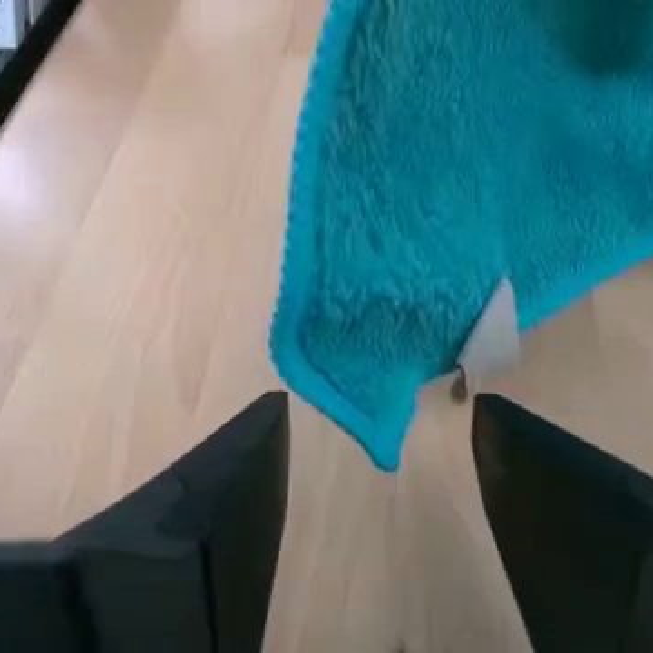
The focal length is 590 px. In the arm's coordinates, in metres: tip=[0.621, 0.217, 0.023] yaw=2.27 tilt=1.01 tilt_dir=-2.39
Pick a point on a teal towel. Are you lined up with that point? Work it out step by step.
Teal towel: pixel (601, 138)
Spot straight below the gripper: (399, 476)
Gap right in the picture ≈ 0.059 m
Gap up in the picture ≈ 0.084 m
Picture right, in the arm's axes = (cos(yaw), sin(yaw)) = (cos(2.27), sin(2.27)) = (-0.644, 0.765)
Picture up, in the arm's axes = (-sin(yaw), cos(yaw)) = (-0.765, -0.644)
Move = gap right * picture right + gap up * picture up = 0.059 * (-0.644, 0.765) + 0.084 * (-0.765, -0.644) = (-0.102, -0.009) m
Target = tip + move = (0.621, 0.217) + (-0.102, -0.009) = (0.519, 0.208) m
Distance to move = sqrt((-0.102)^2 + (-0.009)^2) = 0.102 m
Lined up (within 0.02 m)? 0.102 >= 0.02, so no
